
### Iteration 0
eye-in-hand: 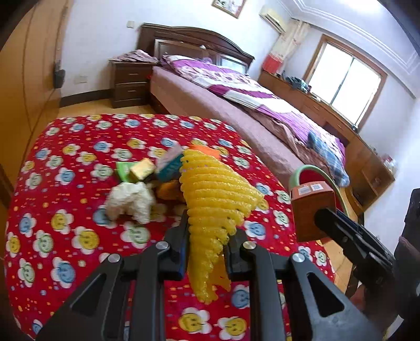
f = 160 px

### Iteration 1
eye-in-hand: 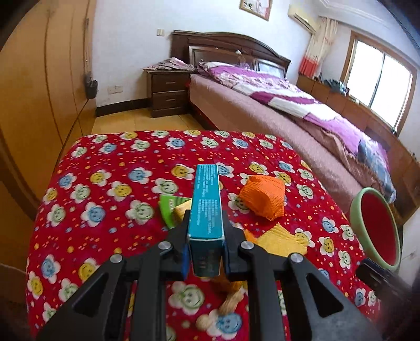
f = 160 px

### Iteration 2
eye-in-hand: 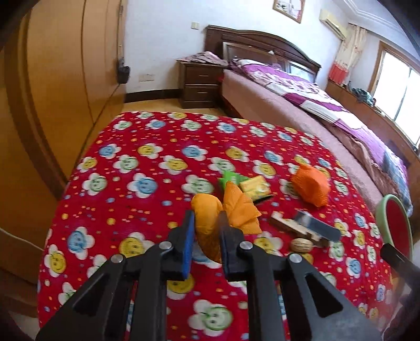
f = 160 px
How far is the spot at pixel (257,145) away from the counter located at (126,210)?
25.3 centimetres
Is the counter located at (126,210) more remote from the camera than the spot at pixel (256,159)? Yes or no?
no
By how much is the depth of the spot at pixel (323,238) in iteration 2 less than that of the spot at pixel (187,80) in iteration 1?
130.5 centimetres
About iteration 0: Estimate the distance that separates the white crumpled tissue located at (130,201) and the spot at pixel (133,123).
25.4 centimetres
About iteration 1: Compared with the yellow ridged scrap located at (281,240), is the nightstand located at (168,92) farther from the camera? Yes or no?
yes
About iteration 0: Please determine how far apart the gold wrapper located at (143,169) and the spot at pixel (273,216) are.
24.3 centimetres
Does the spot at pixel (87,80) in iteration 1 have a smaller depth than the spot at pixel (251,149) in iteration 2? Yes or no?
no
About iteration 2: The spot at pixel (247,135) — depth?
32.4 centimetres
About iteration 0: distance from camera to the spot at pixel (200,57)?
178.7 centimetres
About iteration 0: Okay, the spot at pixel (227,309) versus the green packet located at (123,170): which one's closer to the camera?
the spot at pixel (227,309)
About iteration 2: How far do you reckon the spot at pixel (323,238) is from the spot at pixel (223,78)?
166.7 centimetres
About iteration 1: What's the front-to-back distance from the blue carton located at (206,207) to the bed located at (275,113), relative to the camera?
82.0 centimetres
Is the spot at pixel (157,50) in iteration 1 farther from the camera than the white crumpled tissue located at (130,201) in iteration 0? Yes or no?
yes
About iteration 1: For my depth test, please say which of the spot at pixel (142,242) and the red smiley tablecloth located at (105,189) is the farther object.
the red smiley tablecloth located at (105,189)
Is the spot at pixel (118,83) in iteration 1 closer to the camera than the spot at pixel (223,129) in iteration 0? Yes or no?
no
